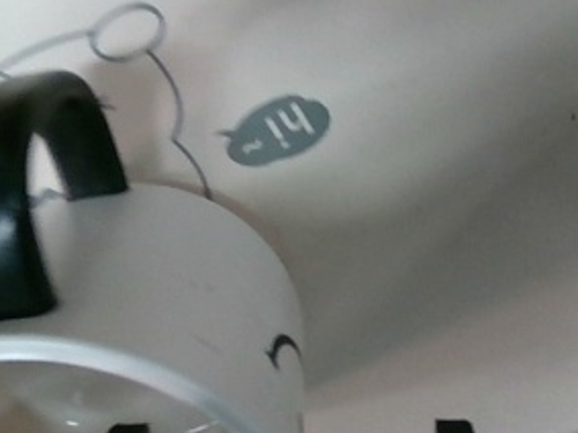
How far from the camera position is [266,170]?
208 millimetres

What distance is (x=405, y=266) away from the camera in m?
0.219

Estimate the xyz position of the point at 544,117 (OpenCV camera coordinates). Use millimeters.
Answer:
(67, -26, 201)

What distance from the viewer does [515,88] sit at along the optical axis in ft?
0.651

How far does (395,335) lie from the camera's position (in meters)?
0.228

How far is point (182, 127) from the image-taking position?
0.204 meters

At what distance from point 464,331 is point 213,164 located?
0.283ft

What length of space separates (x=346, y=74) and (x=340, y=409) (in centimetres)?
10.1

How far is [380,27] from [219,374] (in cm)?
9.8

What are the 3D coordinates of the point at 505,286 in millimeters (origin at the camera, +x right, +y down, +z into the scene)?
(61, 20, 221)

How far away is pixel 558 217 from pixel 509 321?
0.034 m

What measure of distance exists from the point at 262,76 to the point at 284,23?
0.048 ft

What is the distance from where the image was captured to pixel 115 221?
6.95 inches

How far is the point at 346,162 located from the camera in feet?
0.680

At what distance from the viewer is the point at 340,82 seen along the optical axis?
0.651 feet

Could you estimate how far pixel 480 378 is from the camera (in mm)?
233

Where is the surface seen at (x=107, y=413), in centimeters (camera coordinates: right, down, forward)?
(-5.2, 5.6, 23.6)

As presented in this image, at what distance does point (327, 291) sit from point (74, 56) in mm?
91
